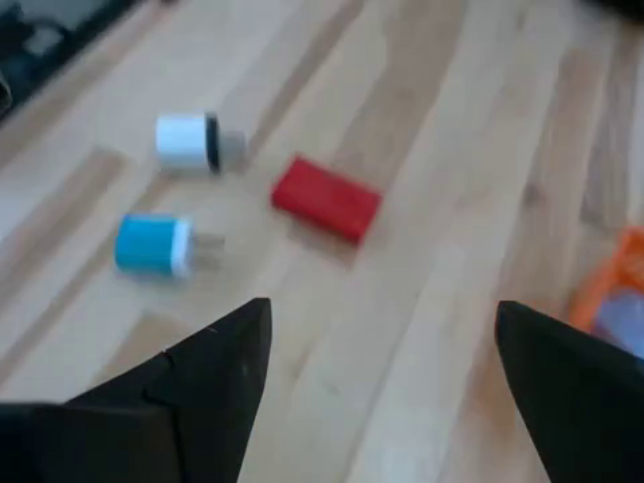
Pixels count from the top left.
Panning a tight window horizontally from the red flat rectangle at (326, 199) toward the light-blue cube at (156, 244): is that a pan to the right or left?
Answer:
Left
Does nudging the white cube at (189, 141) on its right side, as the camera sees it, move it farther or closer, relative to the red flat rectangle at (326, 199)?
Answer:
Farther
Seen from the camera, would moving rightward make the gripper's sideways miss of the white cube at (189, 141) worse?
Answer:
Yes
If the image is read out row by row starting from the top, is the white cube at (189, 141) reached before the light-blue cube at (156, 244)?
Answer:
Yes
